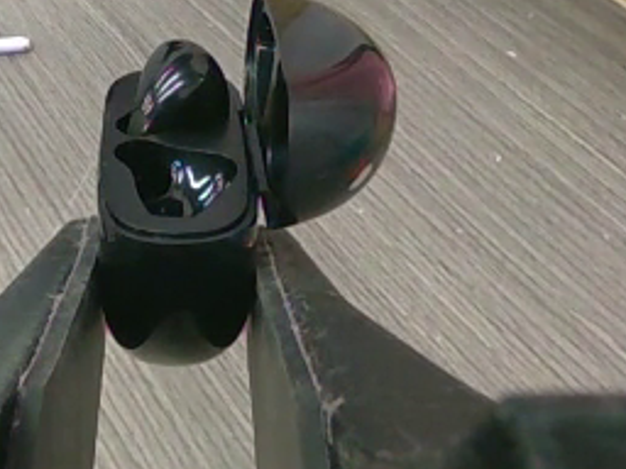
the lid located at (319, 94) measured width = 2.0 centimetres
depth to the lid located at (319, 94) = 11.7 centimetres
